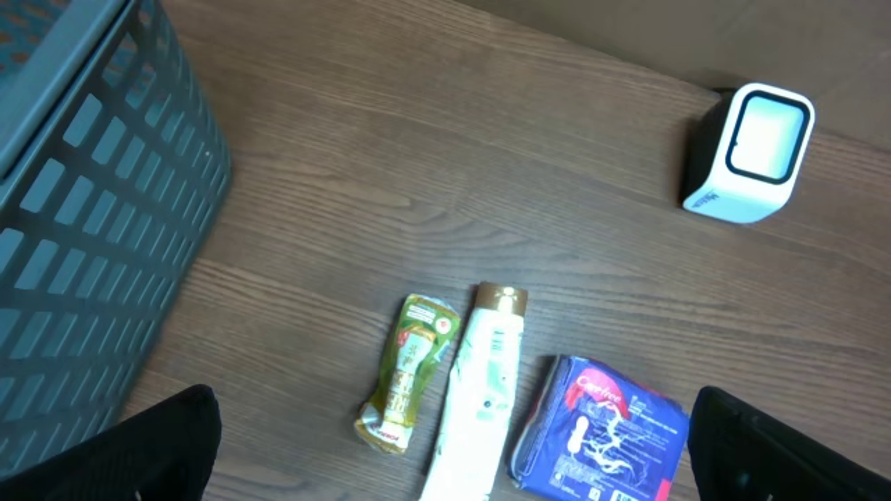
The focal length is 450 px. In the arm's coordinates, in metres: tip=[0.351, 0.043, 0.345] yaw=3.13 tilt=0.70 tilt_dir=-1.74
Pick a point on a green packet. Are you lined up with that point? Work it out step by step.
Green packet: pixel (428, 324)
Spot straight below the gripper: (397, 373)
Error right in the picture: about 0.027 m
Error up in the picture: about 0.041 m
Picture right, in the arm's axes = (cos(yaw), sin(yaw)) = (cos(3.13), sin(3.13)) = (-1.000, 0.012)
Picture up, in the arm's axes = (-sin(yaw), cos(yaw)) = (-0.012, -1.000)
Move = error right * picture right + error up * picture up = 0.027 * (-1.000, 0.012) + 0.041 * (-0.012, -1.000) = (-0.027, -0.041) m
Goal = tip + move = (0.351, 0.043) + (-0.027, -0.041) = (0.324, 0.002) m
Length of the move = sqrt((-0.027)^2 + (-0.041)^2) = 0.049 m
Lined up (within 0.02 m)? 0.049 >= 0.02, so no
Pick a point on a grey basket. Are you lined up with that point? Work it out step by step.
Grey basket: pixel (116, 164)
Spot straight below the gripper: (397, 373)
Error right in the picture: about -0.167 m
Error up in the picture: about 0.116 m
Picture right, in the arm's axes = (cos(yaw), sin(yaw)) = (cos(3.13), sin(3.13)) = (-1.000, 0.012)
Picture up, in the arm's axes = (-sin(yaw), cos(yaw)) = (-0.012, -1.000)
Move = error right * picture right + error up * picture up = -0.167 * (-1.000, 0.012) + 0.116 * (-0.012, -1.000) = (0.166, -0.118) m
Goal = tip + move = (0.351, 0.043) + (0.166, -0.118) = (0.517, -0.075) m
Length of the move = sqrt(0.166^2 + (-0.118)^2) = 0.204 m
Lined up (within 0.02 m)? 0.204 >= 0.02, so no
